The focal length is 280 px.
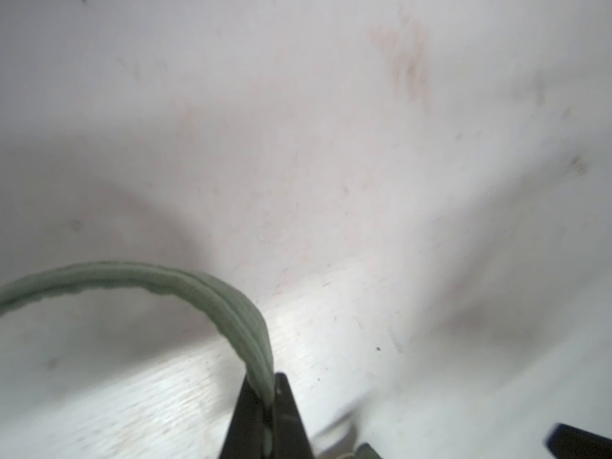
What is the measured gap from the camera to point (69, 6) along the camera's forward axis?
9.3 cm

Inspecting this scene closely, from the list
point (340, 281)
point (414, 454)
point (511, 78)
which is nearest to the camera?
point (340, 281)

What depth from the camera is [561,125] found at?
23.4cm

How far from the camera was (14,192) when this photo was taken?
8.8 centimetres

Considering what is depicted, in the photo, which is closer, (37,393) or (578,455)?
(37,393)

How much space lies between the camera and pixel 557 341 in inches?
9.59

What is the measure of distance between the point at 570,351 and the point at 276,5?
31.4 cm

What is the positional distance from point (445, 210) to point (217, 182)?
0.456 feet

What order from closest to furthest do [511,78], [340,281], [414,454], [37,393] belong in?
[37,393] → [340,281] → [414,454] → [511,78]

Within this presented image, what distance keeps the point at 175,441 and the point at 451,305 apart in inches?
6.73

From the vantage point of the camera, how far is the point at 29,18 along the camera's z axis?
8.8 cm

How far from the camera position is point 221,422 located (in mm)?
128

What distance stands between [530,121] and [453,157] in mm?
78

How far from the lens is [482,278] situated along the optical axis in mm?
202

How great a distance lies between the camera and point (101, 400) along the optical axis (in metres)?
0.104

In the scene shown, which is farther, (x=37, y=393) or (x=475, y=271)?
(x=475, y=271)

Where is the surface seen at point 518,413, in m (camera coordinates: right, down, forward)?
(0.151, 0.125, 0.226)

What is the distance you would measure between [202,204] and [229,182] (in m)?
0.015

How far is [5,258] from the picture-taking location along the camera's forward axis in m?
0.087

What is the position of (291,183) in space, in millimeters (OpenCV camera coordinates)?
(-8, -21, 137)

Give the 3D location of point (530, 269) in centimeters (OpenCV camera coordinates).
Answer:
(15.8, 2.7, 22.4)

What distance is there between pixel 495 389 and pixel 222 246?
0.213 meters
